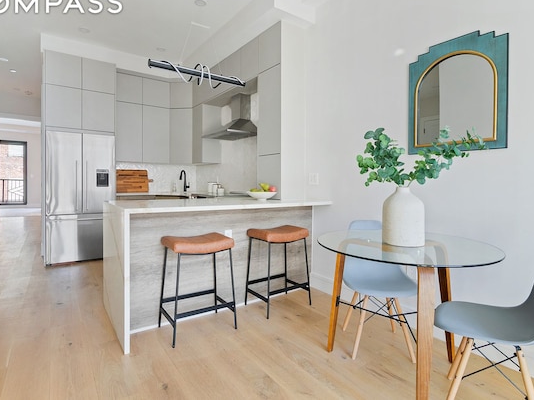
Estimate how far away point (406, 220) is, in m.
1.750
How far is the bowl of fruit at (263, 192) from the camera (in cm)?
318.4
